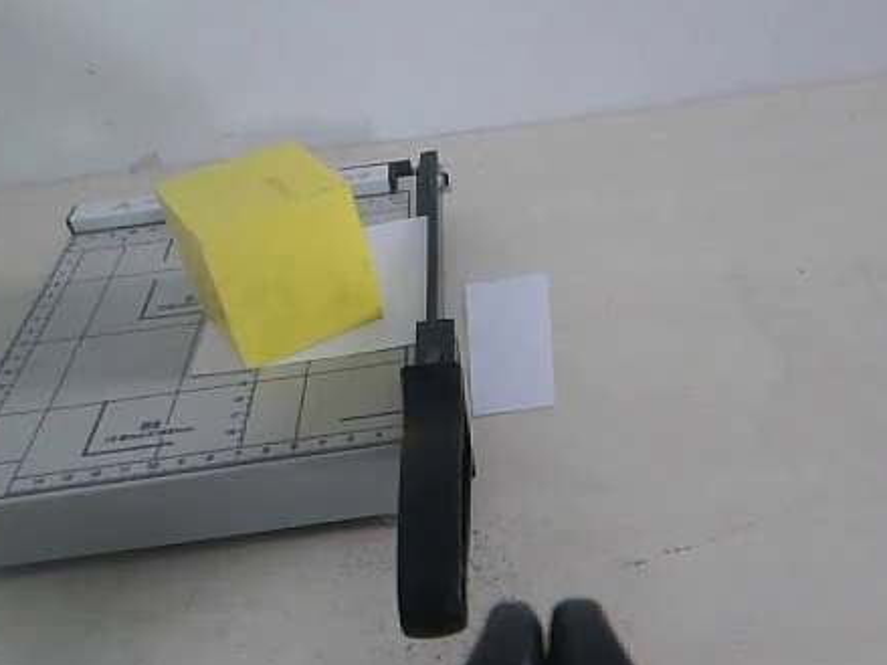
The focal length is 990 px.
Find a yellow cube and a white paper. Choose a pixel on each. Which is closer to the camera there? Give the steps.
Yellow cube: pixel (271, 251), depth ≈ 37.4 cm
White paper: pixel (510, 342), depth ≈ 45.6 cm
Compare the depths: 37.4 < 45.6
Closer: yellow cube
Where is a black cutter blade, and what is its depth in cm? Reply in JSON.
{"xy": [433, 467], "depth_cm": 27.7}
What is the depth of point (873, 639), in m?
0.311
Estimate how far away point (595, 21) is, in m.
0.609
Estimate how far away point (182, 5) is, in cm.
59.0
